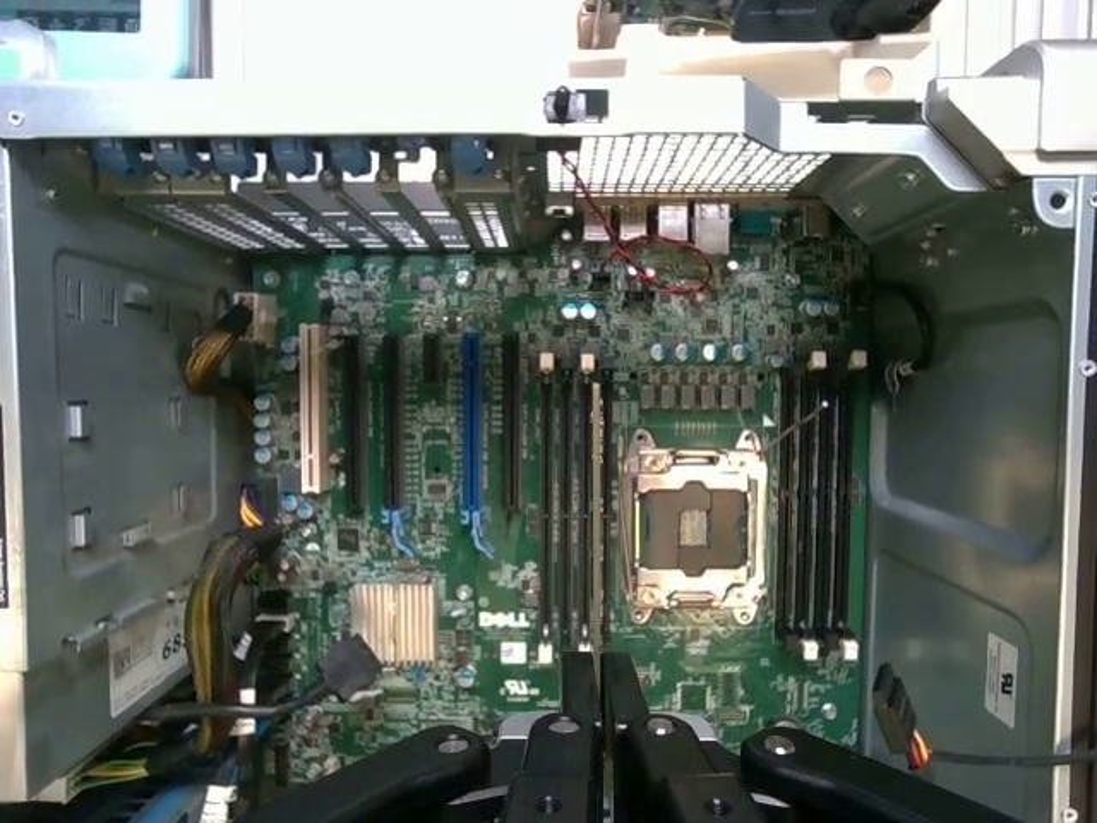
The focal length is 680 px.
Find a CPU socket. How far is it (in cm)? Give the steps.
Location: (695, 501)
Endpoints: (695, 450), (695, 607)
Apparent size = 607 − 450 = 157 px
Physical size ≈ 8.3 cm
Depth = focal length × physical size ÷ apparent size = 680 × 8.3 ÷ 157 = 35.9 cm
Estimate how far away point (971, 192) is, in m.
0.215
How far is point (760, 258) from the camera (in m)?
0.350
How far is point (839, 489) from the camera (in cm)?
35.2
